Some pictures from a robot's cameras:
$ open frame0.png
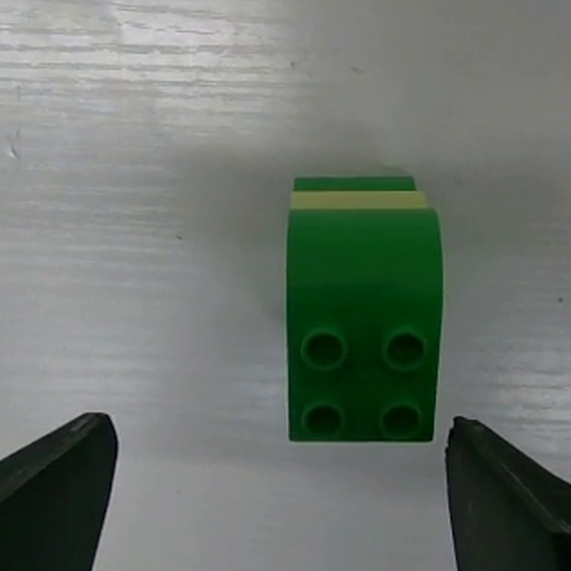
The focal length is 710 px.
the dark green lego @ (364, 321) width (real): 3.0 centimetres
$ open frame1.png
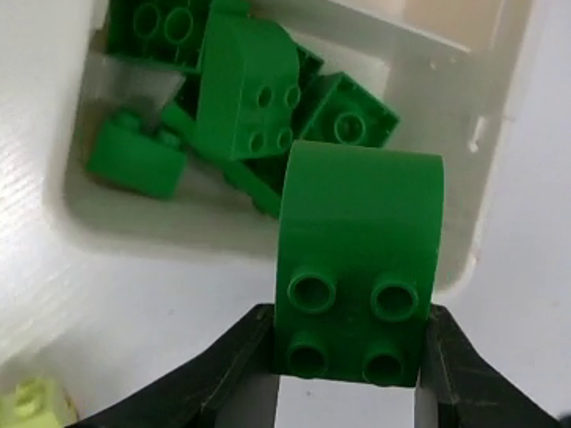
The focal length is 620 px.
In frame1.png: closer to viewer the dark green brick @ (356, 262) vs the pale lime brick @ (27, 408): the dark green brick
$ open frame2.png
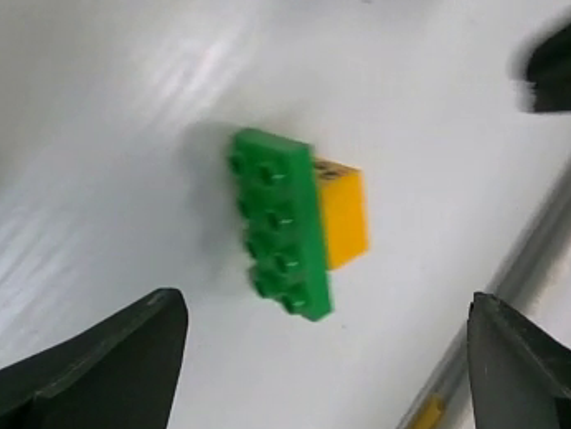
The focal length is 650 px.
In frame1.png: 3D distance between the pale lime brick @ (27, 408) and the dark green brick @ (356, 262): 16.0 centimetres
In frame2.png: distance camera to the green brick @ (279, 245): 22.1 centimetres
